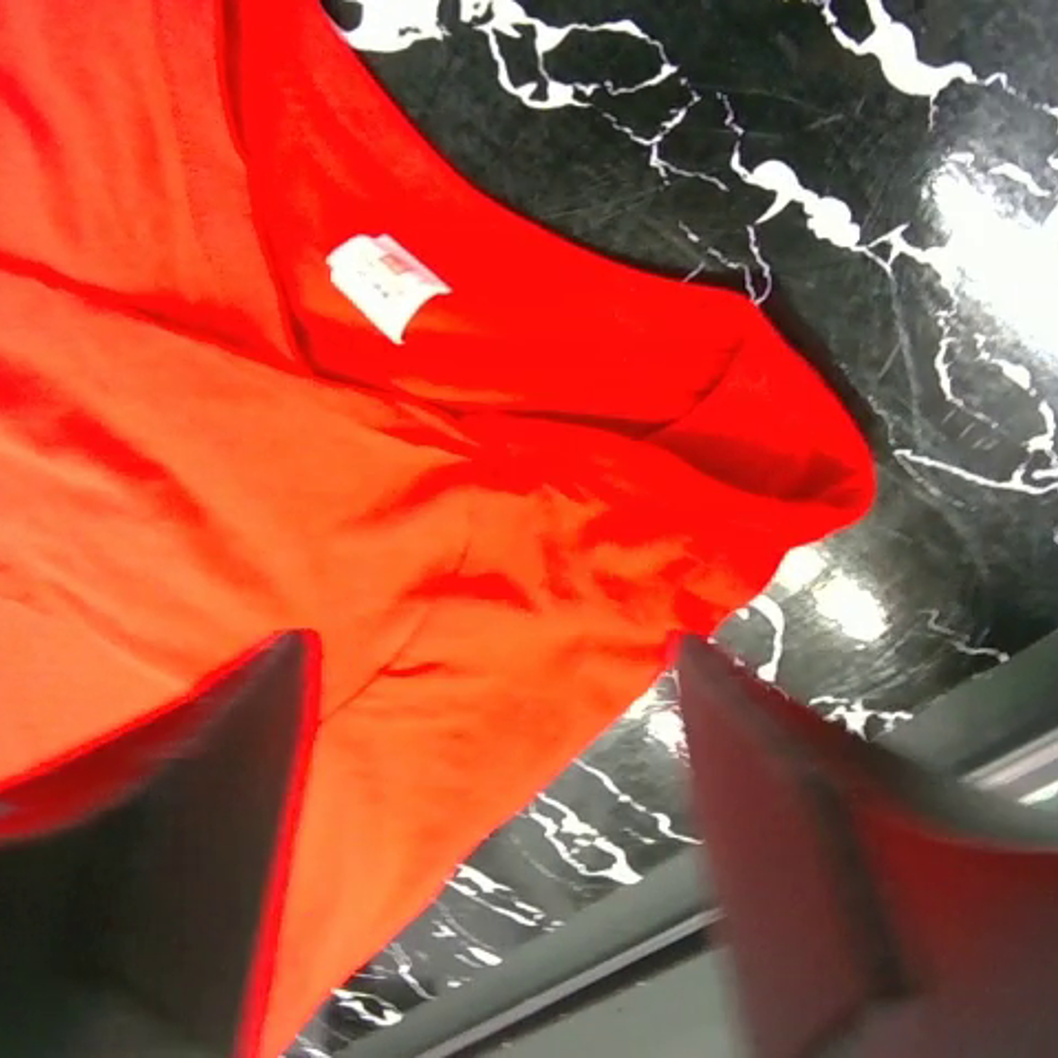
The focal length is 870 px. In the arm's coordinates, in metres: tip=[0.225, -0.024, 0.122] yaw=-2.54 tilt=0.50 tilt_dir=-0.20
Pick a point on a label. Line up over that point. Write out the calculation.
Label: pixel (380, 276)
Where the gripper would land: (632, 424)
Gap right in the image ≈ -0.072 m
Gap up in the image ≈ 0.036 m
Image right, in the arm's axes = (cos(yaw), sin(yaw)) = (cos(-2.54), sin(-2.54)) = (-0.824, -0.566)
Image up, in the arm's axes = (-sin(yaw), cos(yaw)) = (0.566, -0.824)
Move = gap right × image right + gap up × image up = -0.072 × (-0.824, -0.566) + 0.036 × (0.566, -0.824) = (0.080, 0.011) m
Target = tip + move = (0.225, -0.024) + (0.080, 0.011) = (0.305, -0.013) m
Length of the move = √(0.080² + 0.011²) = 0.081 m
Lined up before the move (within 0.02 m)? 0.081 ≥ 0.02, so no
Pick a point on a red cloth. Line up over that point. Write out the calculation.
Red cloth: pixel (104, 446)
Where the gripper would land: (632, 424)
Gap right in the image ≈ -0.190 m
Gap up in the image ≈ -0.033 m
Image right, in the arm's axes = (cos(yaw), sin(yaw)) = (cos(-2.54), sin(-2.54)) = (-0.824, -0.566)
Image up, in the arm's axes = (-sin(yaw), cos(yaw)) = (0.566, -0.824)
Move = gap right × image right + gap up × image up = -0.190 × (-0.824, -0.566) + (-0.033) × (0.566, -0.824) = (0.138, 0.135) m
Target = tip + move = (0.225, -0.024) + (0.138, 0.135) = (0.363, 0.111) m
Length of the move = √(0.138² + 0.135²) = 0.193 m
Lined up before the move (within 0.02 m)? 0.193 ≥ 0.02, so no
